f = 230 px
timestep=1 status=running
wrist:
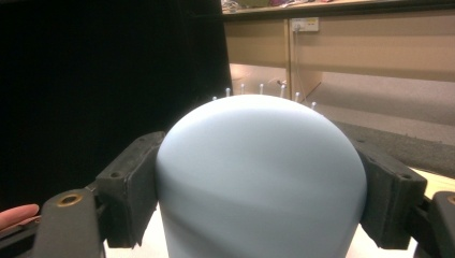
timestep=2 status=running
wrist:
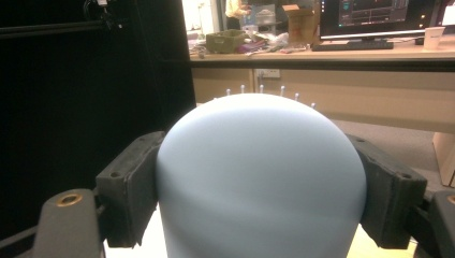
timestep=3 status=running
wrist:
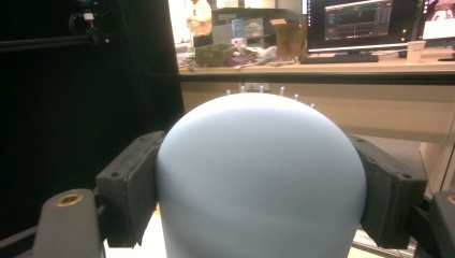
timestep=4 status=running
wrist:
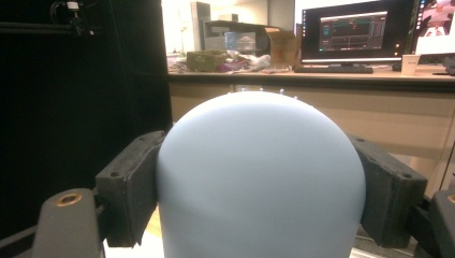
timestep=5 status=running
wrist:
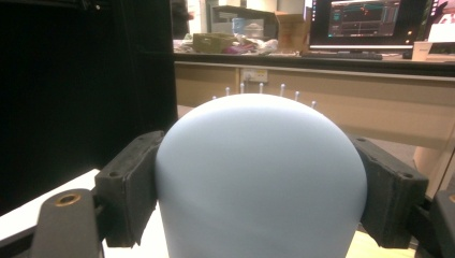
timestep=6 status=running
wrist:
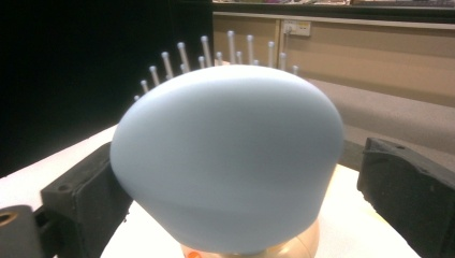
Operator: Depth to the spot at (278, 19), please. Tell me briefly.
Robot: 4.8 feet, roughly.
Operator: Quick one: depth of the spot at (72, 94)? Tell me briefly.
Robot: 3.6 feet.
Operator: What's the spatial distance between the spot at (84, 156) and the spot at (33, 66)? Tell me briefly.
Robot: Close to 2.7 feet.
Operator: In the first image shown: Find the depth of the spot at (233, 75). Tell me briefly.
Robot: Around 9.2 feet.
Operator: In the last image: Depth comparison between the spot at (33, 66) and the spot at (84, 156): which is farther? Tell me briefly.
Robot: That's the spot at (33, 66).
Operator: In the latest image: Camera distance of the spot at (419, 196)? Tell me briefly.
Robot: About 0.2 feet from the camera.
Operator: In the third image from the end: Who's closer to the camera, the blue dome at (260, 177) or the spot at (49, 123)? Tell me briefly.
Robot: The blue dome at (260, 177), it seems.
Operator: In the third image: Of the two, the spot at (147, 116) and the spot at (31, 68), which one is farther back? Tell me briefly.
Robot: the spot at (147, 116)
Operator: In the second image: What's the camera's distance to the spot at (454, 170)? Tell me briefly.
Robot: I'd say 4.3 feet.
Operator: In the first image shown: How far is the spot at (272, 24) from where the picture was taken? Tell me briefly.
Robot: Roughly 5.3 feet.
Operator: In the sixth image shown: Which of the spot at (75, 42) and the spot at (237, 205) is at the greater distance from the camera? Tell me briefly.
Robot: The spot at (75, 42) is farther.
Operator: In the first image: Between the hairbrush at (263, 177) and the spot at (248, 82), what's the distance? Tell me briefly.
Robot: Straight line: 8.3 feet.
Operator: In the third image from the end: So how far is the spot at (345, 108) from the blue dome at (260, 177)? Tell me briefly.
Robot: Roughly 4.8 feet.
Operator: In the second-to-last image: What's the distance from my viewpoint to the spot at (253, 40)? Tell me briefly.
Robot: 5.8 feet or so.
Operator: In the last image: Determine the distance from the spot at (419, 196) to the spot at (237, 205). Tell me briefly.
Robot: Just about 0.2 feet.
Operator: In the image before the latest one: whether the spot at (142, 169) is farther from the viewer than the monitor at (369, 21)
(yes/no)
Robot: No
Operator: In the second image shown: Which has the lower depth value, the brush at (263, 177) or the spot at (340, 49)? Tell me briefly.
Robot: The brush at (263, 177), it seems.
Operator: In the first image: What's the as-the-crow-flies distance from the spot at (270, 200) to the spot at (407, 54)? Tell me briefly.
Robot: Straight line: 5.3 feet.
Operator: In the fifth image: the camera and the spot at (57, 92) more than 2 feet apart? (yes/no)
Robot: Yes
